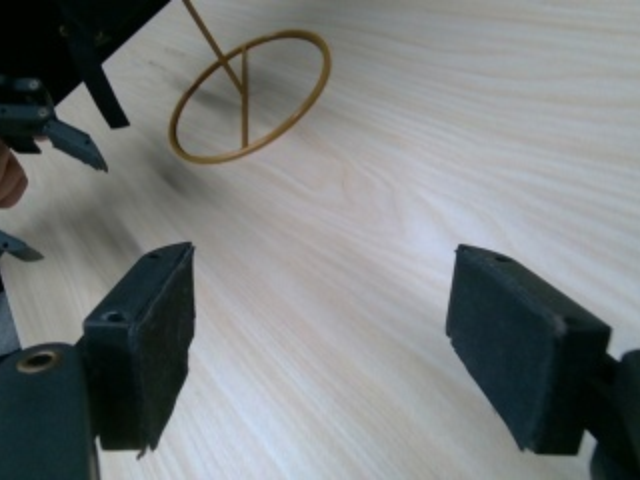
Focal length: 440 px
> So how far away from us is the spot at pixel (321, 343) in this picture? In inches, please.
It's 8.8 inches away.
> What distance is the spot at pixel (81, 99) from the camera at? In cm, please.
The camera is 53.2 centimeters from the spot at pixel (81, 99).
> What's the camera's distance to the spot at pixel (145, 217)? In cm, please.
About 34.2 centimeters from the camera.
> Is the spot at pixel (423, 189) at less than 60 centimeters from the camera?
yes
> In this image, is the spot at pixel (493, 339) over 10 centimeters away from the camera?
no
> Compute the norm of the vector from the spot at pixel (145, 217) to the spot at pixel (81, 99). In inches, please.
Approximately 11.8 inches.
